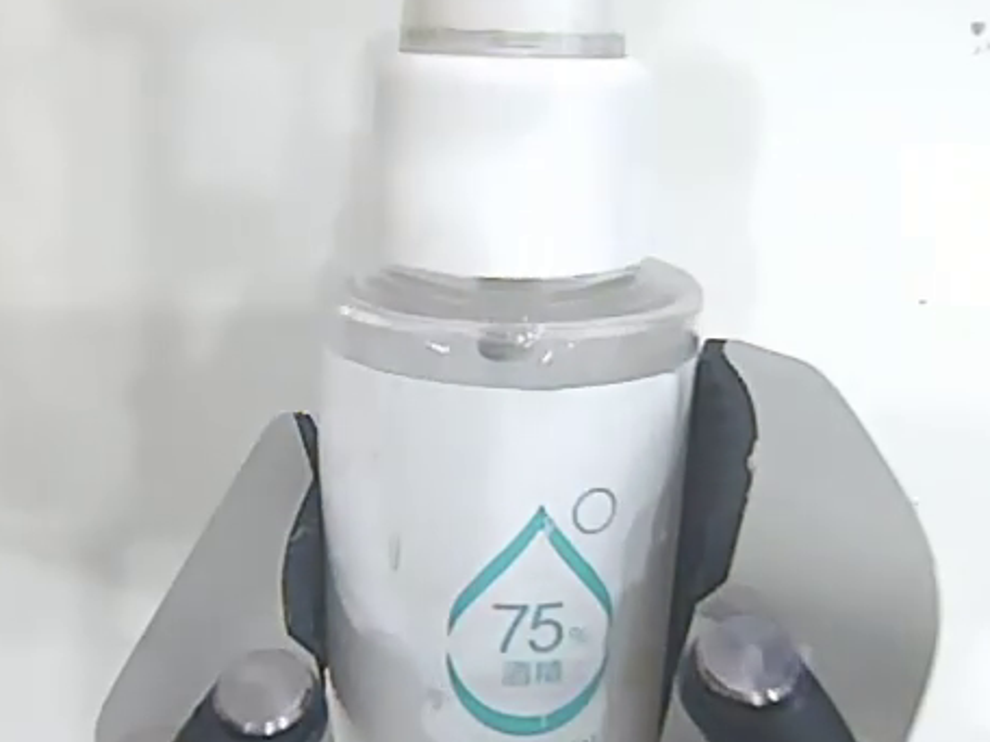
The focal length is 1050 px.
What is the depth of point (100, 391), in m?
0.185
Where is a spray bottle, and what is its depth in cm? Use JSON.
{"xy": [511, 363], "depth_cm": 9.6}
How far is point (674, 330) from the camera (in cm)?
10.3
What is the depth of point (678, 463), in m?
0.110
